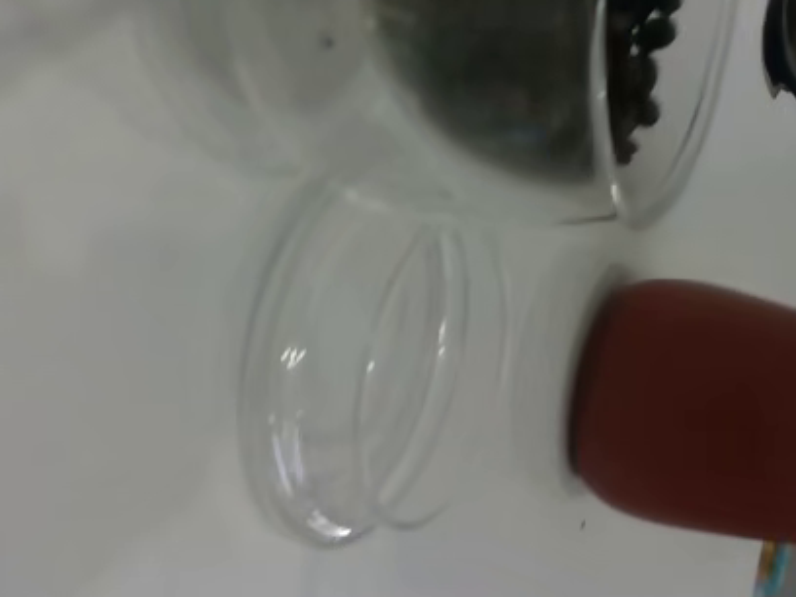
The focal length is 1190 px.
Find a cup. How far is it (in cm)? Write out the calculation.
Location: (711, 389)
Endpoints: (684, 526), (731, 291)
Size in the image = sqrt((731 - 684)^2 + (526 - 291)^2) = 240 px
Real size ≈ 8.6 cm
Depth = focal length * real size / size in the image = 1190 * 8.6 / 240 = 42.6 cm
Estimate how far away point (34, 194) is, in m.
0.190
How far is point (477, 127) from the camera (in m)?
0.206
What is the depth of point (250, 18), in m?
0.226
